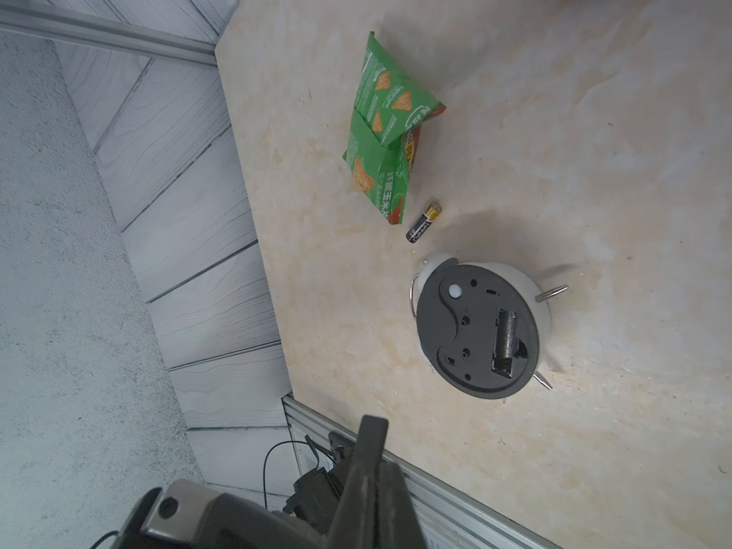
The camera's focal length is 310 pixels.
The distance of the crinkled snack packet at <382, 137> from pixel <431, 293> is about 146 mm.
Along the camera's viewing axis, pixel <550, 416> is 285 mm out.
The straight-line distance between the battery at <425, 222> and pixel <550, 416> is 220 mm.
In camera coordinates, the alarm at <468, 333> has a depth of 275 mm.
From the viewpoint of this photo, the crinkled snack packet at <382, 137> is 299 mm away.
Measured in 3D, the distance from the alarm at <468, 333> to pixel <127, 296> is 713 mm.
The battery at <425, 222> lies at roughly 341 mm from the camera.
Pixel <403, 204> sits 331 mm from the camera.
